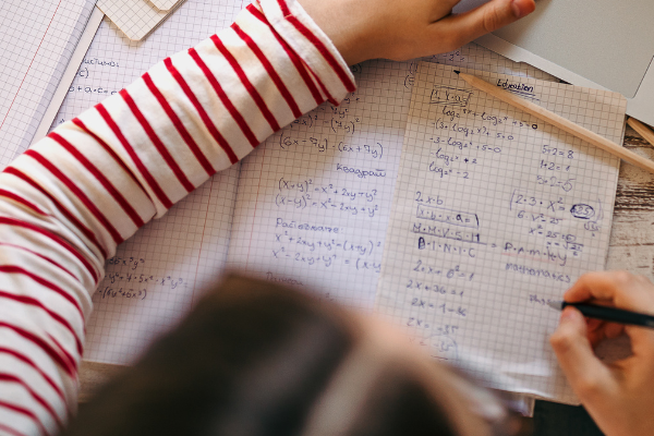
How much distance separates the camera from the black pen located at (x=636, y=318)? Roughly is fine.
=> 49 cm
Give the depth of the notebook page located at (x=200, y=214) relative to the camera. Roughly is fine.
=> 56 cm
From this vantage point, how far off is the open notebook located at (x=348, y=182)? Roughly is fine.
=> 56 cm
